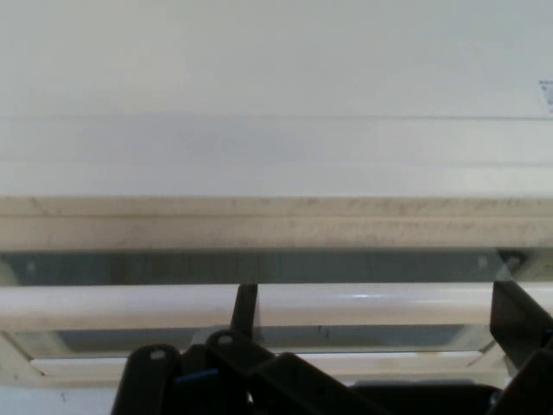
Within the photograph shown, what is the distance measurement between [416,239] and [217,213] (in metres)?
0.114

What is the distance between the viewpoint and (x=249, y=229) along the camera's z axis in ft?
0.936

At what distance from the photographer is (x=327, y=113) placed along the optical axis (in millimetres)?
301

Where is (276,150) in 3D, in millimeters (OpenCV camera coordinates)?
(-1, -30, 283)

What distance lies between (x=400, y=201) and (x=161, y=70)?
0.527 feet

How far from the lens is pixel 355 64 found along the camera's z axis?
0.326m

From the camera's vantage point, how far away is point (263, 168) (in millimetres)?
275

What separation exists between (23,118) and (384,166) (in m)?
0.197

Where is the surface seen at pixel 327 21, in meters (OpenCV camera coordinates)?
(0.033, -0.122, 0.346)

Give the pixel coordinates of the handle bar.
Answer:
(363,307)

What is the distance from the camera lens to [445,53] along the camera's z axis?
1.100 feet

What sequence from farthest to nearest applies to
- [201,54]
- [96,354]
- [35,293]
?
[96,354], [201,54], [35,293]

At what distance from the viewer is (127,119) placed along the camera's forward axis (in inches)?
11.45

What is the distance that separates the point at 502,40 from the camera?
1.133ft

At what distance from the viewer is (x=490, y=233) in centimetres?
29.7

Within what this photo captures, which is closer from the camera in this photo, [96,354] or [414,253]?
[414,253]

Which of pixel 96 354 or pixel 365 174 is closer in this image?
pixel 365 174

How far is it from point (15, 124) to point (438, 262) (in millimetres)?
253
